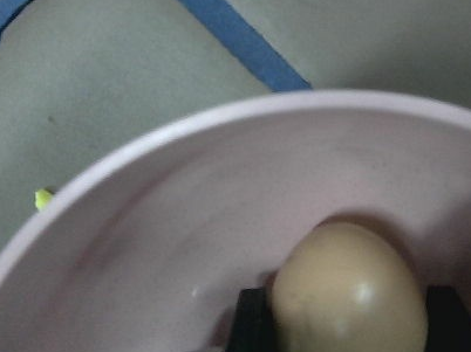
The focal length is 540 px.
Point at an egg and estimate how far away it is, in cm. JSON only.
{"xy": [345, 297], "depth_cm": 13.3}
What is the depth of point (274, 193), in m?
0.15
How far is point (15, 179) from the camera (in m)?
0.17
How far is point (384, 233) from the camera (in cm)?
15.7
